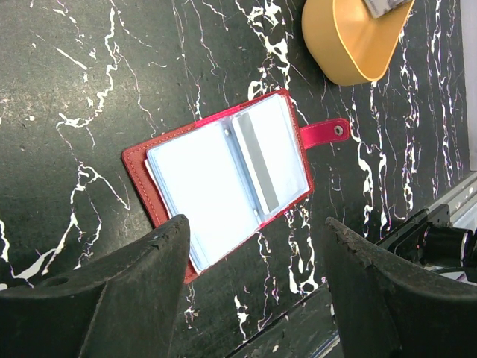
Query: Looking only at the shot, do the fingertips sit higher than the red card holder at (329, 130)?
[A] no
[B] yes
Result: A
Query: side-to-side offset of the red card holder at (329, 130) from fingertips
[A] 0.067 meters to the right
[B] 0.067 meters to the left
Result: A
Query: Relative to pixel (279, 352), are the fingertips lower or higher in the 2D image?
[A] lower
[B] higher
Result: B
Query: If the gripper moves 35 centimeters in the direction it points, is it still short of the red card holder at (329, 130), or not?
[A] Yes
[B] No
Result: B
